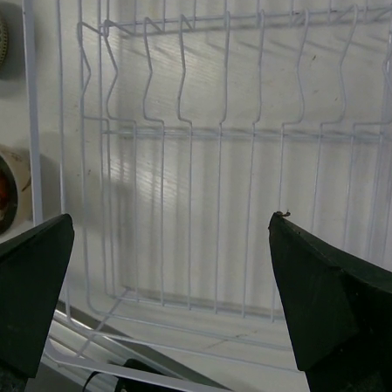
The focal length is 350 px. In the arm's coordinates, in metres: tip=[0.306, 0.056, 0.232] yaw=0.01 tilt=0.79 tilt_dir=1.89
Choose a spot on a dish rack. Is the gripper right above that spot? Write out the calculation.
Dish rack: pixel (245, 134)
Going straight down, the gripper lands at: (241, 171)
Gap right in the picture ≈ 0.002 m
Gap up in the picture ≈ 0.037 m
Picture right, in the arm's axes = (cos(yaw), sin(yaw)) = (cos(0.01), sin(0.01)) = (1.000, 0.010)
Picture up, in the arm's axes = (-sin(yaw), cos(yaw)) = (-0.010, 1.000)
Move = gap right × picture right + gap up × picture up = 0.002 × (1.000, 0.010) + 0.037 × (-0.010, 1.000) = (0.002, 0.037) m
Goal = tip + move = (0.306, 0.056) + (0.002, 0.037) = (0.308, 0.093) m
Length of the move = √(0.002² + 0.037²) = 0.037 m
Lined up (within 0.02 m)? 0.037 ≥ 0.02, so no
